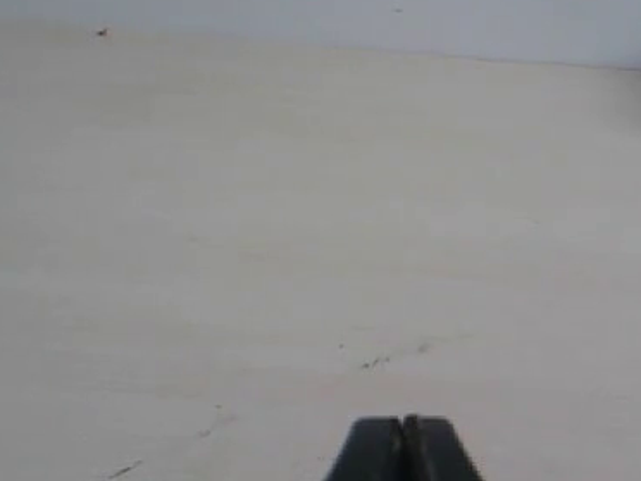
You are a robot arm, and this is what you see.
### Compare the depth of the point at [193, 21] and the point at [112, 368]. Which is farther? Format: JSON
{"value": "point at [193, 21]"}

### How long would a straight line from the point at [576, 345] to the point at [178, 331] be in inches? No need to be exact. Format: JSON
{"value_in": 7}

### Find out if the point at [178, 331] is farther than 30 inches from the camera
Format: JSON
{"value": false}

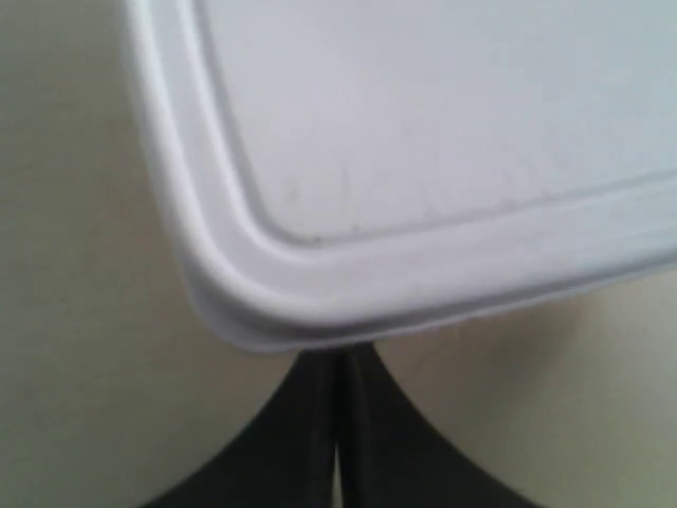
### How long would a straight line from the point at [619, 351] to the point at [255, 356] be in inches? No need to be exact. Format: JSON
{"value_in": 4}

### Find out if the point at [46, 54] is farther than 4 inches from the camera
Format: JSON
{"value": true}

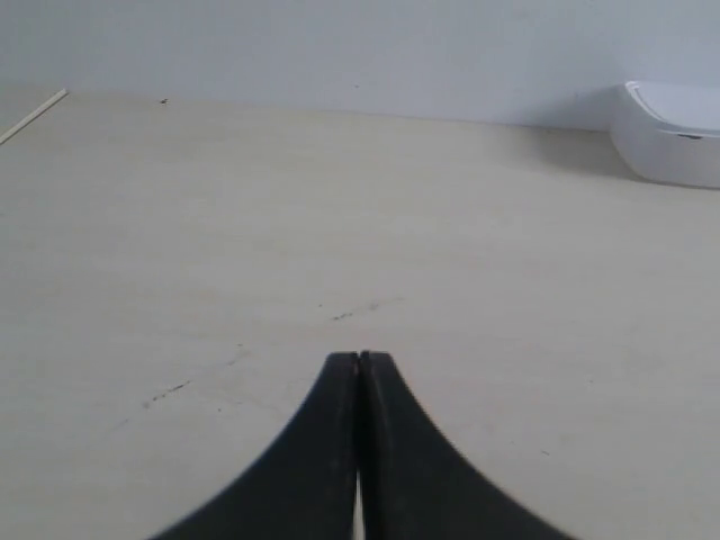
### How long would a straight line from the point at [55, 458] to the point at [99, 122] be in inches? No need to be exact. Format: JSON
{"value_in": 17}

### Find out if the point at [295, 475] is farther than 2 inches from the camera
Format: JSON
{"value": true}

